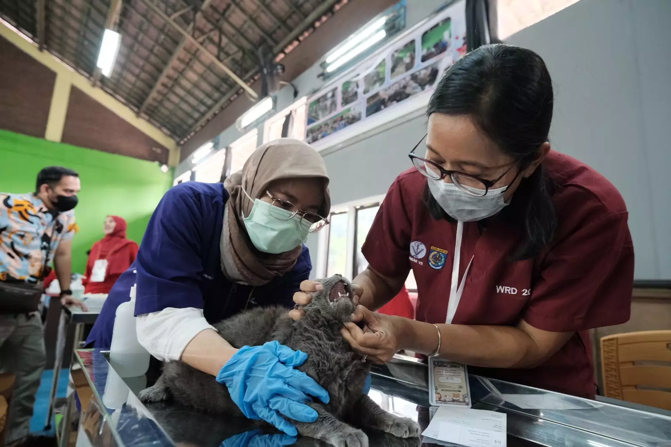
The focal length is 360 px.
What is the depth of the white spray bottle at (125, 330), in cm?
122.9
